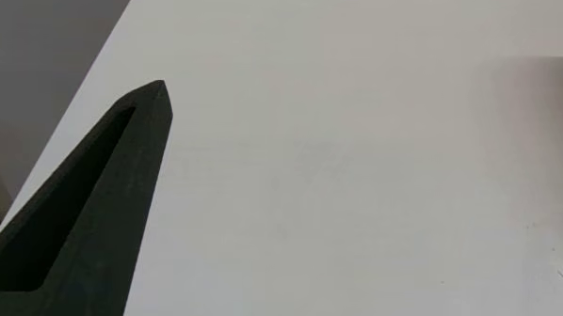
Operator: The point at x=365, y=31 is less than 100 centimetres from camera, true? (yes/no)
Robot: yes
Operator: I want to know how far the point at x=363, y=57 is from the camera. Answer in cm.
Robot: 48.4 centimetres
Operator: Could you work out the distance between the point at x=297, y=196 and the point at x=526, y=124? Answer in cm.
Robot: 17.5 centimetres
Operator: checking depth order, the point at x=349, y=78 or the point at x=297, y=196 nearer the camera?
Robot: the point at x=297, y=196
